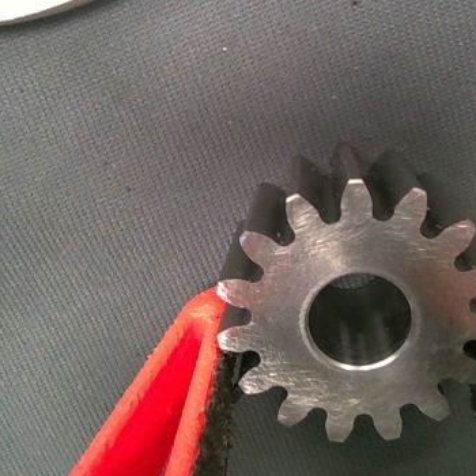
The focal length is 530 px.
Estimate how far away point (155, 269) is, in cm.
9.8
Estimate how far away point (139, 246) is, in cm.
9.7
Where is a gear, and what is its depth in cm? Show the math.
Location: (365, 320)
Edge pixels: (253, 207), (437, 384)
Span in pixels = √((437 − 253)² + (384 − 207)²) = 255 px
True span ≈ 3.7 cm
Distance from the camera = focal length × true span / span in pixels = 530 × 3.7 / 255 = 7.7 cm
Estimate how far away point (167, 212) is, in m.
0.096
